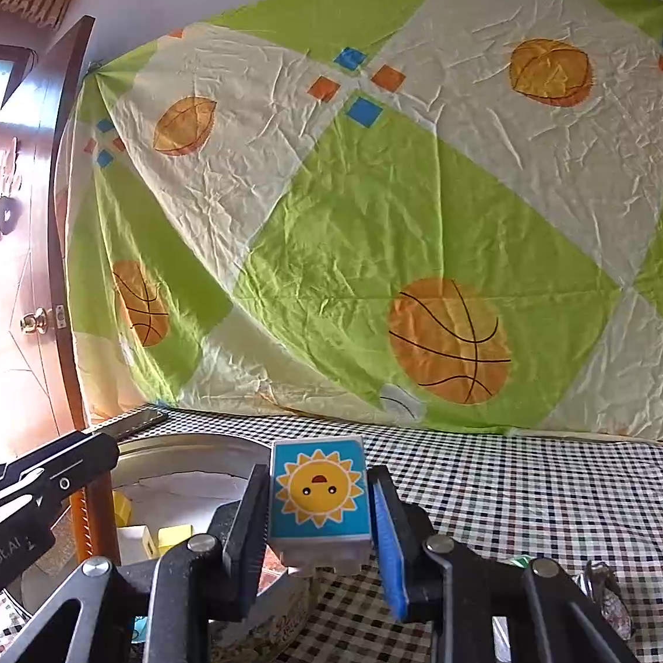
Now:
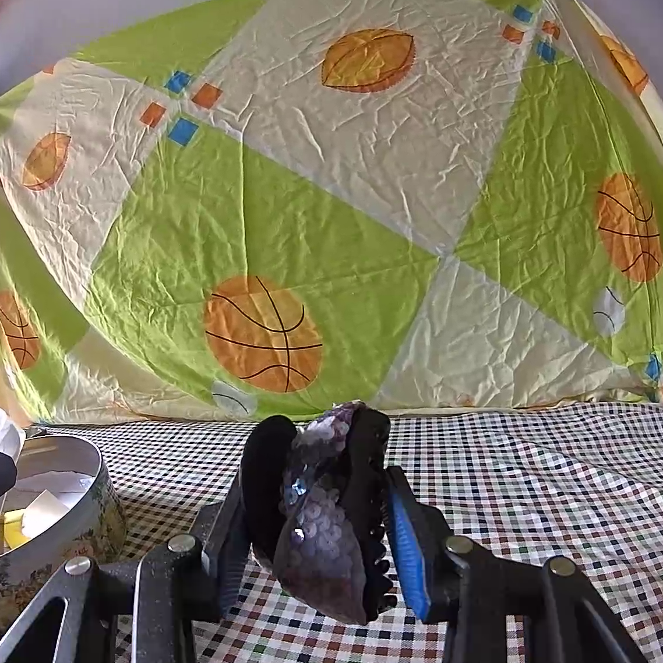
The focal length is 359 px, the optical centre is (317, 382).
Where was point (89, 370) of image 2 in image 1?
[232, 355]
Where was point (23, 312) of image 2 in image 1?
[150, 285]
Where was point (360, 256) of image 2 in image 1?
[555, 274]
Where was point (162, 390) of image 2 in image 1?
[317, 385]
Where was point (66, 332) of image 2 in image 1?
[205, 311]
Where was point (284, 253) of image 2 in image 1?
[483, 260]
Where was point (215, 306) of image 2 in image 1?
[403, 305]
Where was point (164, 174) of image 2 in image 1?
[345, 154]
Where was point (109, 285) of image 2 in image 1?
[273, 267]
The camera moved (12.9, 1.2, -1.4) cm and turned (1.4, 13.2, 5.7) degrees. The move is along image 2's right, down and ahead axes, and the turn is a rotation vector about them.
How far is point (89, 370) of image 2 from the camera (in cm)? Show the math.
In image 1: (232, 355)
Lens distortion: too large to triangulate
Depth by eye ≈ 52.6 cm
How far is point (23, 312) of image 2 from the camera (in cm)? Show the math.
In image 1: (150, 285)
Lens distortion: too large to triangulate
Depth by eye ≈ 50.0 cm
